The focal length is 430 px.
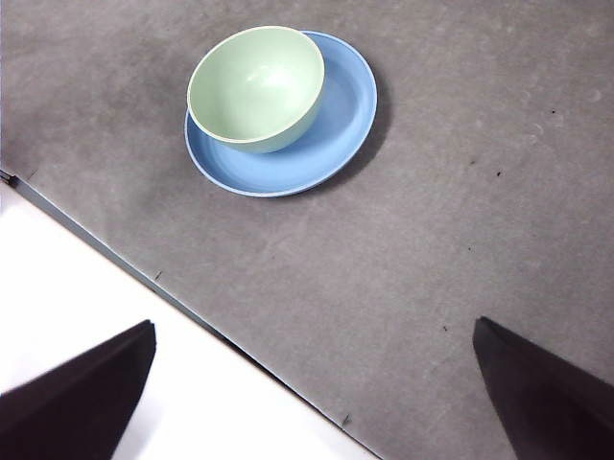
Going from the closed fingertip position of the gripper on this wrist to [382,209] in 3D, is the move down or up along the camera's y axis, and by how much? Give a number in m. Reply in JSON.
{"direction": "up", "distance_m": 0.047}

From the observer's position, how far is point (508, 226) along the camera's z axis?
36.9 centimetres

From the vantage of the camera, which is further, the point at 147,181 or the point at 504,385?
the point at 147,181

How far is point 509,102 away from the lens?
41.2 centimetres

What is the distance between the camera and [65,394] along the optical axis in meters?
0.085

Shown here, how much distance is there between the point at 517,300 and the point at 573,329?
0.141 ft

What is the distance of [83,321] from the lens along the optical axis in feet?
1.362

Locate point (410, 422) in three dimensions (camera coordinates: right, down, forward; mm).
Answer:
(72, 147, 329)

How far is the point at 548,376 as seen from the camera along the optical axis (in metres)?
0.088

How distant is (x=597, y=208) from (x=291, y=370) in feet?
0.944

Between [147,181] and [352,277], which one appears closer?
[352,277]

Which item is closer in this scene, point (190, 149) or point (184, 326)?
point (184, 326)

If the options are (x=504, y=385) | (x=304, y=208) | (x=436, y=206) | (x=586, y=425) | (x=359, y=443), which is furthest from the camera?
(x=304, y=208)

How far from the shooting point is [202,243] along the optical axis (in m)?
0.423

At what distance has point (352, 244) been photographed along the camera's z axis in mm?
390

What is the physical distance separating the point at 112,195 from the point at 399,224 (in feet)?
1.001

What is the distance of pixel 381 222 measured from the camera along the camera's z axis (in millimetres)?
392

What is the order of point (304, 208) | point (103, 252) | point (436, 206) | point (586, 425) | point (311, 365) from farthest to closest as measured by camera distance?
point (103, 252) → point (304, 208) → point (436, 206) → point (311, 365) → point (586, 425)

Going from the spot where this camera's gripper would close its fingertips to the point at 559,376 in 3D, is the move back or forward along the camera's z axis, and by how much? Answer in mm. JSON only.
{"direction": "back", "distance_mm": 36}

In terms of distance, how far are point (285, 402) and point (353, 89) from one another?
0.999 ft

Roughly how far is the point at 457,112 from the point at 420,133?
41 mm

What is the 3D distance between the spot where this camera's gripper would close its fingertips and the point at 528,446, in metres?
0.057

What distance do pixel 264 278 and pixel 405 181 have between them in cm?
15.8

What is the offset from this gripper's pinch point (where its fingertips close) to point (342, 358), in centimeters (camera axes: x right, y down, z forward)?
(2.1, 7.8, 23.2)

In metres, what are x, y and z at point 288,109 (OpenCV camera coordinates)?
(-0.028, -0.126, 0.456)

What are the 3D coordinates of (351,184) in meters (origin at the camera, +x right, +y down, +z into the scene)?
(0.035, -0.042, 0.413)

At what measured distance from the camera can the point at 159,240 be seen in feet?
1.425
